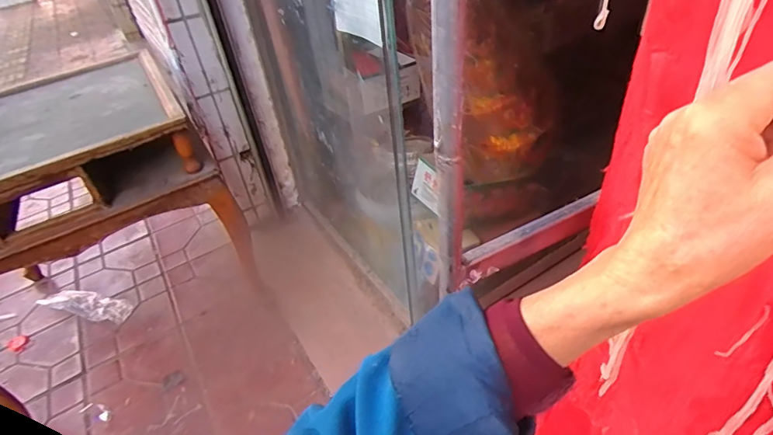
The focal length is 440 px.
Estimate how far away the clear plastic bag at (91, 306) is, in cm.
156.4
